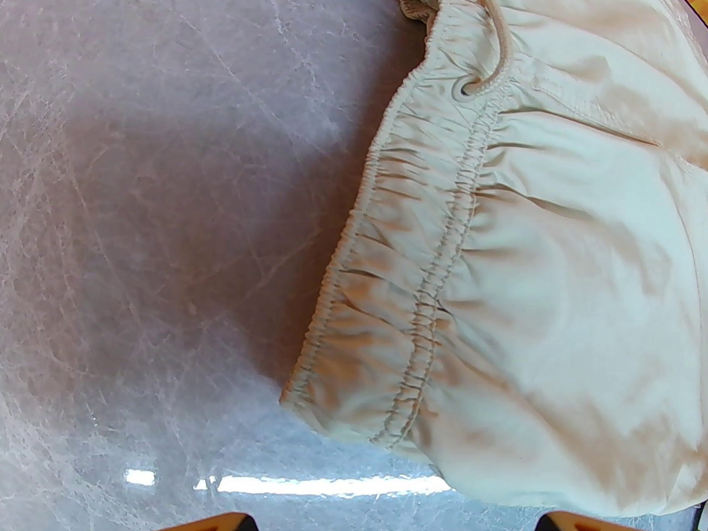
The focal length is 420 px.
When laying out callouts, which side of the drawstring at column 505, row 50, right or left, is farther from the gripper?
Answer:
right
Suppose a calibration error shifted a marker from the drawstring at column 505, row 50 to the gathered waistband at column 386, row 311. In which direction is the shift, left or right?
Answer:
left
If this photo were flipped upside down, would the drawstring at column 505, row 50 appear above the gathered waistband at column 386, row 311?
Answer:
no
